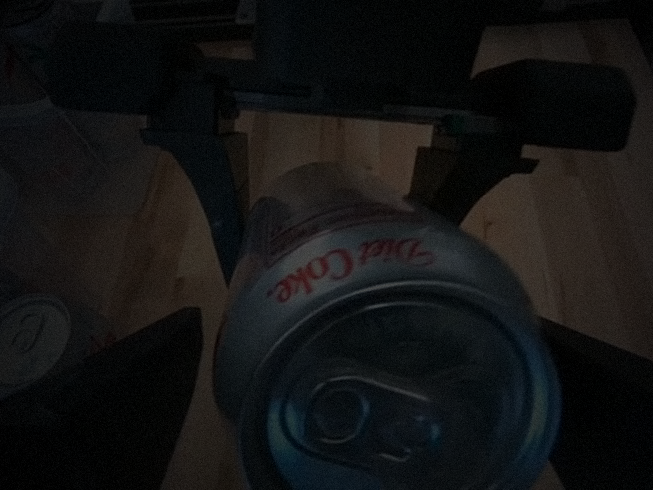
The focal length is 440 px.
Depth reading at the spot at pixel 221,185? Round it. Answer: 0.15 m.
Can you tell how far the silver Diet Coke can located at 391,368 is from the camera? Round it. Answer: 0.08 m.
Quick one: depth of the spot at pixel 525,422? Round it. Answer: 0.08 m.
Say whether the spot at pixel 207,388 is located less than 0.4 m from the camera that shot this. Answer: Yes.
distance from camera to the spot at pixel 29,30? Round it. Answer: 0.32 m.
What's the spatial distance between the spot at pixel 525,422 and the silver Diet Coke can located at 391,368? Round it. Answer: 0.03 m.
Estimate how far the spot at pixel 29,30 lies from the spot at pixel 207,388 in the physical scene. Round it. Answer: 0.30 m.
